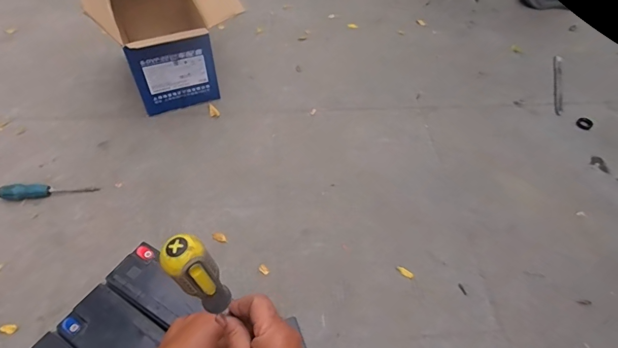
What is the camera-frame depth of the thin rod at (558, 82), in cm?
112.4
